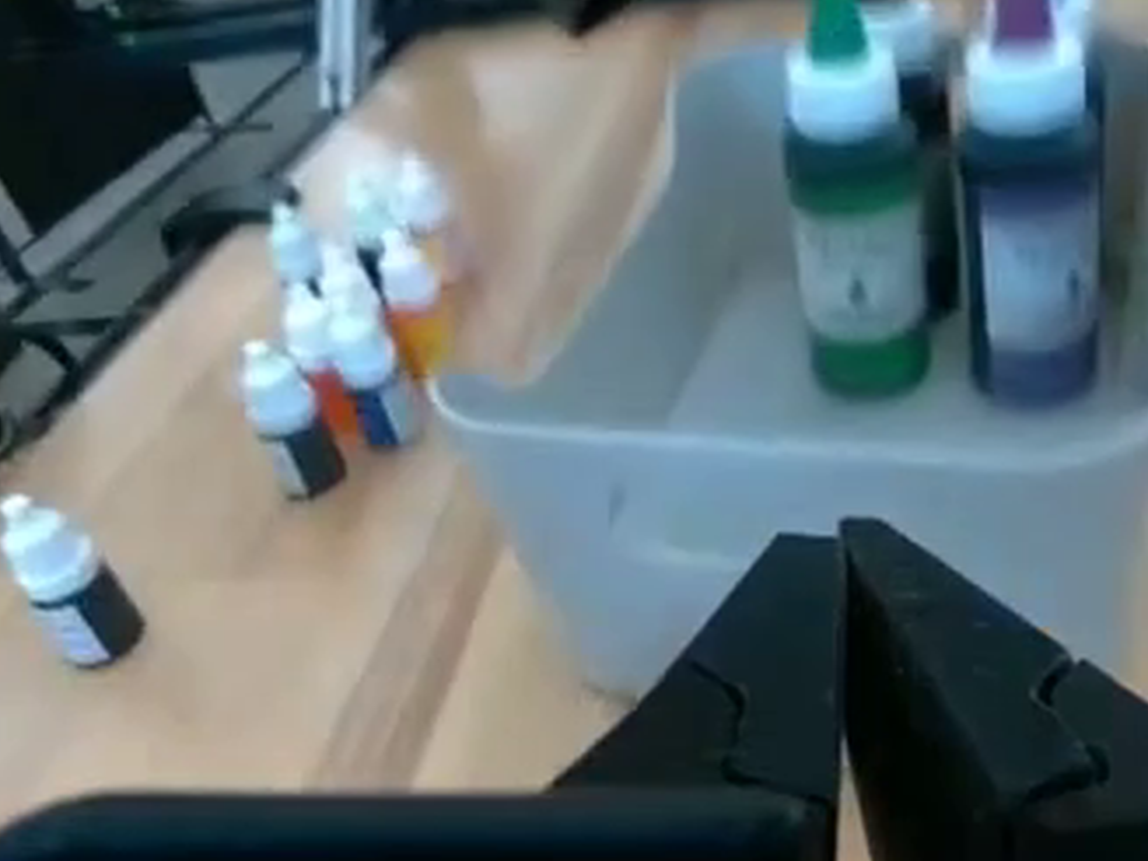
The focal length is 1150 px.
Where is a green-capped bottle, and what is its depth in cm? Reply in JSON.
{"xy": [848, 138], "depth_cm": 27.8}
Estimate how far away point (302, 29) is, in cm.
70.7
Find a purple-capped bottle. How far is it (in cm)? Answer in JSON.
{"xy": [1027, 120], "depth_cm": 25.8}
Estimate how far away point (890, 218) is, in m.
0.289
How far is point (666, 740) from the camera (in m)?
0.065
